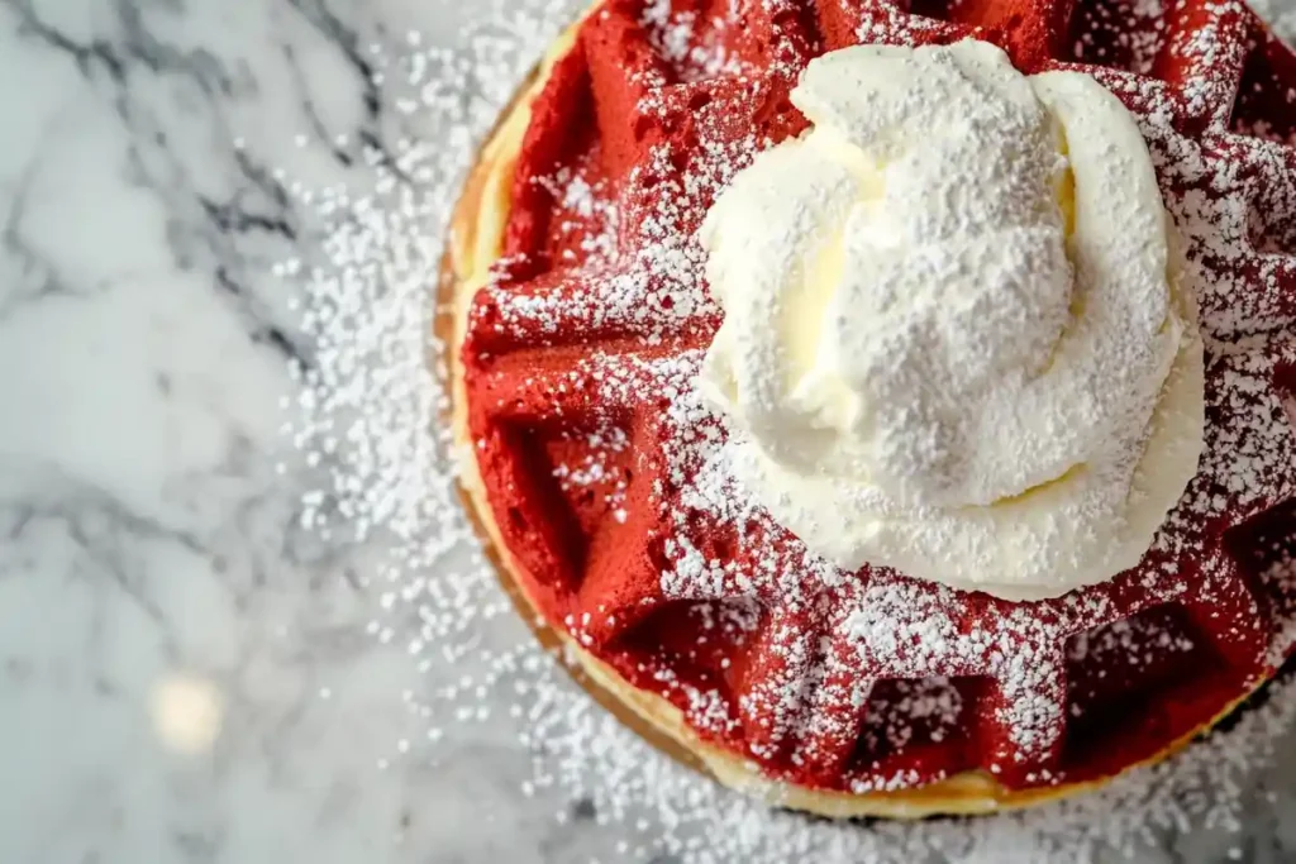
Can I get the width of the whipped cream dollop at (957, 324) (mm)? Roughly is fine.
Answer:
83
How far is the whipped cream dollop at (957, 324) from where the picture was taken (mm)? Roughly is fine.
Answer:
323
